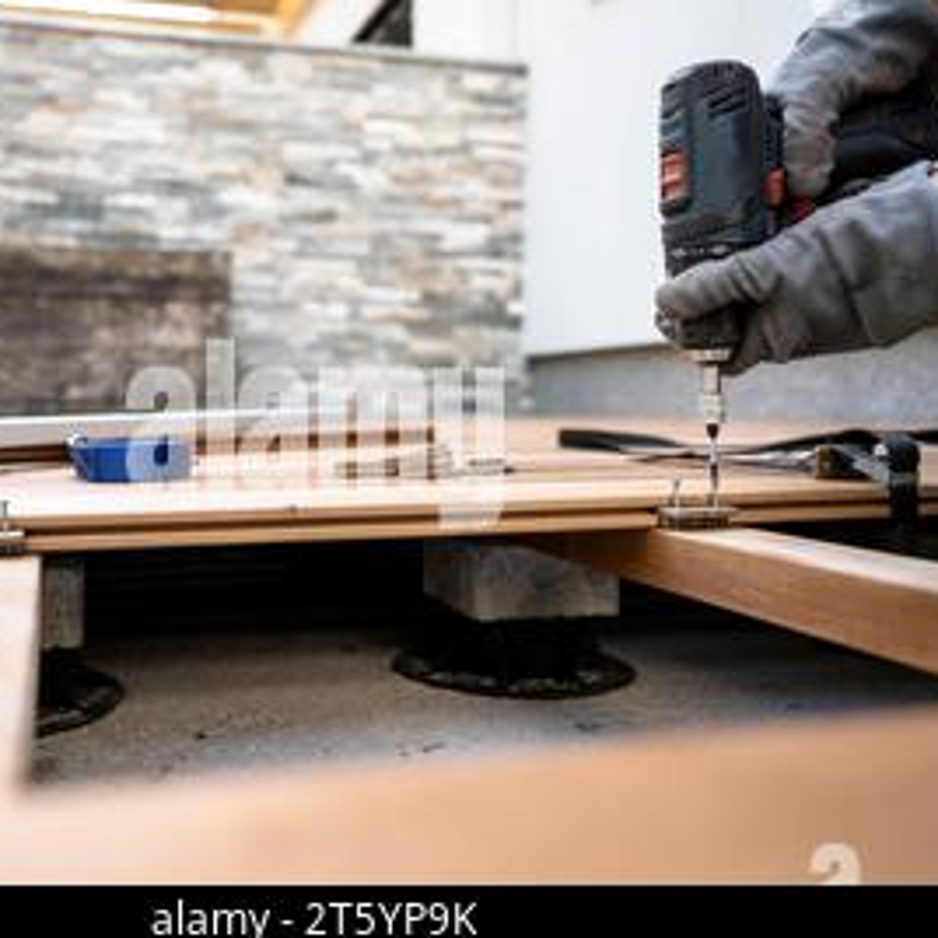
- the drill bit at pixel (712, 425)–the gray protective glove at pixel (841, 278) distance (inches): 4.3
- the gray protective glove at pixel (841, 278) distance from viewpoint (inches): 25.8
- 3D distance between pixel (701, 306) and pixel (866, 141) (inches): 7.3
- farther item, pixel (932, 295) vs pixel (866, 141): pixel (866, 141)
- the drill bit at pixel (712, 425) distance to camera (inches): 28.1
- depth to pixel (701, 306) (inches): 27.5
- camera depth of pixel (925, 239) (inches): 24.8
